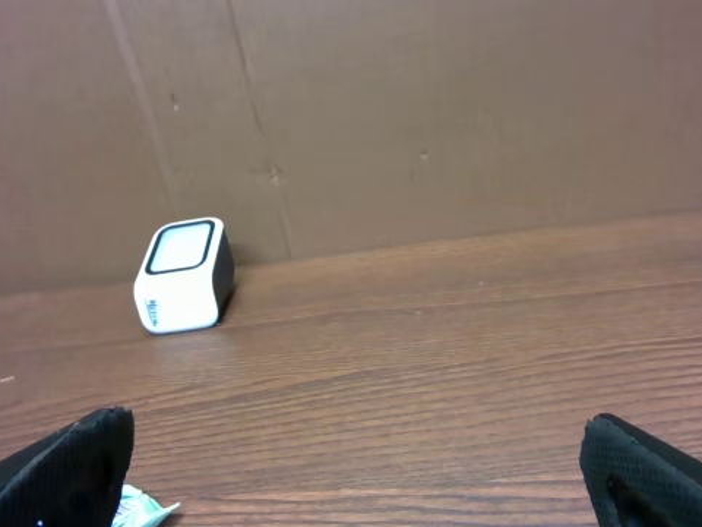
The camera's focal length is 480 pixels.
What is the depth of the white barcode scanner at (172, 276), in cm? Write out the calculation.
Real size ≈ 10.9 cm
Opposite edges: (135, 282), (232, 269)
Apparent size = √((232 − 135)² + (282 − 269)²) = 98 px
Depth = focal length × real size ÷ apparent size = 480 × 10.9 ÷ 98 = 53.4 cm
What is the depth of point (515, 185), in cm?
59.7
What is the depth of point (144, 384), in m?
0.447
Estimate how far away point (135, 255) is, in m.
0.682
